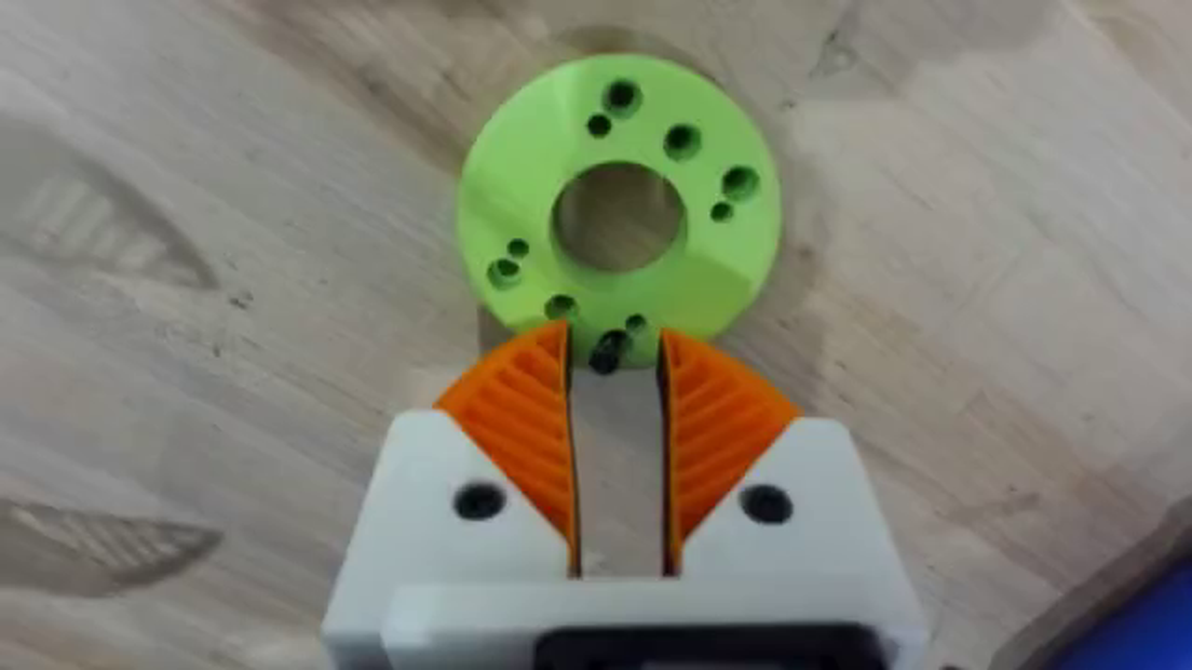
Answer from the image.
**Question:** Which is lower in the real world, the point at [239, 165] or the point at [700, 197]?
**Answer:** point at [239, 165]

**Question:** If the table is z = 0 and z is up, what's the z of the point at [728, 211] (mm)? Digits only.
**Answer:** 32

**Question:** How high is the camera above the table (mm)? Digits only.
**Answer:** 197

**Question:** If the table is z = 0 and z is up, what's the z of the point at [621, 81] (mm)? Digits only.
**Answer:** 32

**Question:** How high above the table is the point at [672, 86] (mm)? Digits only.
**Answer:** 32

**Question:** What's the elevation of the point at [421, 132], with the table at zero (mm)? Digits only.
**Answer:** 0

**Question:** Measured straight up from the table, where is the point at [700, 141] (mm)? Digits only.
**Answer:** 33

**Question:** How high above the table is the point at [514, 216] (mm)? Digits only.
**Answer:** 33

